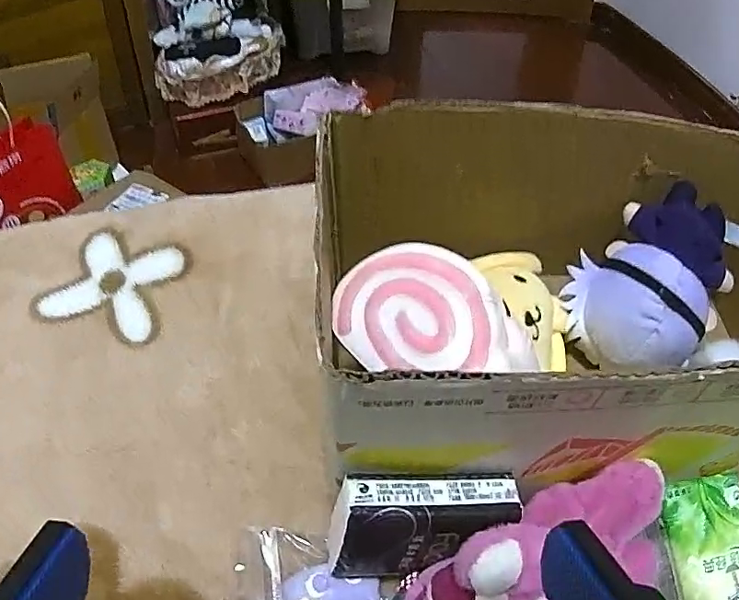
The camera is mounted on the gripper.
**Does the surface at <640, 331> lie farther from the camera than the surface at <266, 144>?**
no

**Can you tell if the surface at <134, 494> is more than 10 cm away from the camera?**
yes

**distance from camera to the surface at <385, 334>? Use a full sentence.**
The surface at <385, 334> lies at roughly 19.8 cm from the camera.

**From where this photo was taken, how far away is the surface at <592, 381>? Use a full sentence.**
From the lens, the surface at <592, 381> is about 15.0 cm away.

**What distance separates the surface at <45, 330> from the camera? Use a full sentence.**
The picture puts the surface at <45, 330> at a depth of 29.0 cm.

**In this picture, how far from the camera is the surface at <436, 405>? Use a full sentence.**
The distance between the camera and the surface at <436, 405> comes out to 15.8 cm.

